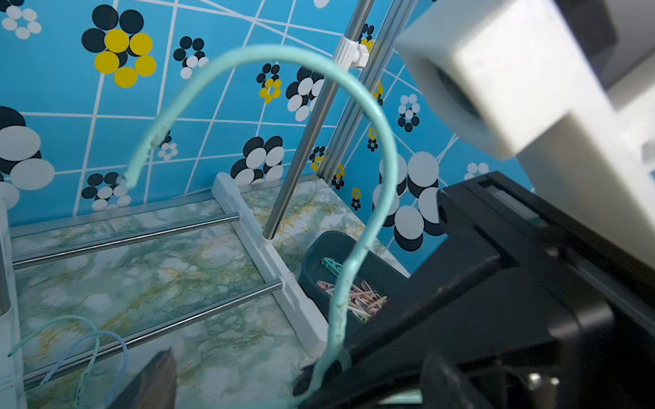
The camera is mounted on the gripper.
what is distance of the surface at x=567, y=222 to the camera 4.6 in
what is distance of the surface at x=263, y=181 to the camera 35.9 in
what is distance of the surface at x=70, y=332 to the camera 17.8 in
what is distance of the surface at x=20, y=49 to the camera 15.5 in
